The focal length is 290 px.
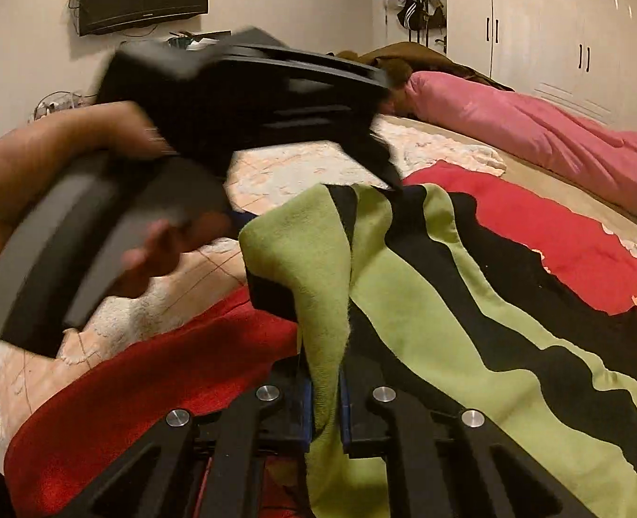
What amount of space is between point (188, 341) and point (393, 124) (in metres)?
0.735

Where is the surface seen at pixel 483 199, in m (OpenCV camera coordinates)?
(0.201, -0.074, 0.307)

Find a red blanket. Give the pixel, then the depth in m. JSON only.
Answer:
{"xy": [563, 218], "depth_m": 0.284}

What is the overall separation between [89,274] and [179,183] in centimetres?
5.4

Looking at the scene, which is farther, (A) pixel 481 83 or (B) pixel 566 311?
(A) pixel 481 83

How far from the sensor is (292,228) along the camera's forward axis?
102mm

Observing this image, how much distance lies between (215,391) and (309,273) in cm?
10.3

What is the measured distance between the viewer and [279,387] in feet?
0.271

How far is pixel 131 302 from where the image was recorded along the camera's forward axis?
0.216 meters

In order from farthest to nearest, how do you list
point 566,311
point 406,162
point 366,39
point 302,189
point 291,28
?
point 366,39 → point 291,28 → point 406,162 → point 302,189 → point 566,311

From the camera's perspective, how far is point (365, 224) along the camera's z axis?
0.507 ft

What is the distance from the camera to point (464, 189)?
1.045 ft

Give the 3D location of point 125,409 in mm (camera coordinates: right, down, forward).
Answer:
(-116, 89, 127)

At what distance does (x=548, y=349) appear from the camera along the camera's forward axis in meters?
0.129

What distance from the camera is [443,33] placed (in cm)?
201.6

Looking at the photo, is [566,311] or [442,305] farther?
[566,311]

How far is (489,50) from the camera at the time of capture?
5.137 feet

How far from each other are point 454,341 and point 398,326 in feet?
0.099

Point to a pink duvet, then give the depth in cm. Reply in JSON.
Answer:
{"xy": [539, 134], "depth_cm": 48.3}
